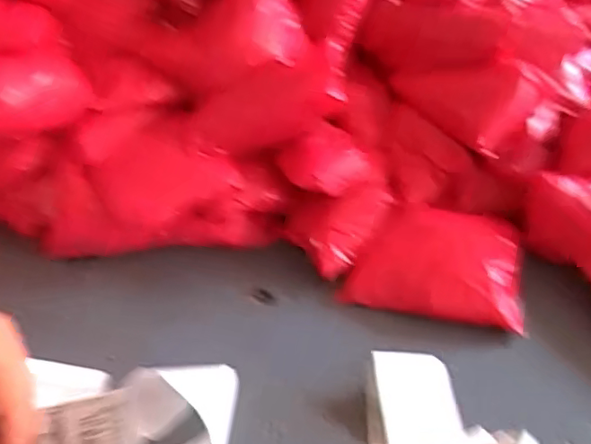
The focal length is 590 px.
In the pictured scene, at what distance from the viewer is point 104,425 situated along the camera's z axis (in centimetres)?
28.0

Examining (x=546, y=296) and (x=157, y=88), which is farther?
(x=157, y=88)

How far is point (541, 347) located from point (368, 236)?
0.826ft

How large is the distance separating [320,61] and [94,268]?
421 millimetres

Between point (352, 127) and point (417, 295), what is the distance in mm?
249

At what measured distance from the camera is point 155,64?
814 millimetres

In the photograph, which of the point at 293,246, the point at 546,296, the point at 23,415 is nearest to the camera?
the point at 23,415

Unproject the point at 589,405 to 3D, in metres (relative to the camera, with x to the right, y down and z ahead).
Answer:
(0.318, 0.198, 0.637)

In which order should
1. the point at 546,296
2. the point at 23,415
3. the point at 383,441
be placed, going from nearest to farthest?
the point at 23,415 < the point at 383,441 < the point at 546,296

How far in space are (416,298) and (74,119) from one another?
50.3 cm

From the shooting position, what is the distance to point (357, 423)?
61.1 centimetres

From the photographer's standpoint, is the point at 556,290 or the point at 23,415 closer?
the point at 23,415

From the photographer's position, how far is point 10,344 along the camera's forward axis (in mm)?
294

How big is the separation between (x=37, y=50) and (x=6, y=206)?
0.801 ft

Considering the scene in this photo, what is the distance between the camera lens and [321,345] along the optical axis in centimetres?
69.2

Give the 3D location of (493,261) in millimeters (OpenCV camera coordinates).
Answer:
(242, 49, 719)

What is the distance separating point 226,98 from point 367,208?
243 millimetres

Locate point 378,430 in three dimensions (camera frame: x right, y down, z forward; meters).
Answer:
(0.086, 0.215, 0.610)

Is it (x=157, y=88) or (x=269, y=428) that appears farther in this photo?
(x=157, y=88)

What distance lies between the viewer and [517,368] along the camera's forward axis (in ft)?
2.177

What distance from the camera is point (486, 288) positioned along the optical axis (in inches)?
27.82

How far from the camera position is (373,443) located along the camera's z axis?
0.598 m

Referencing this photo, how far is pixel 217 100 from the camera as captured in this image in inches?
31.63
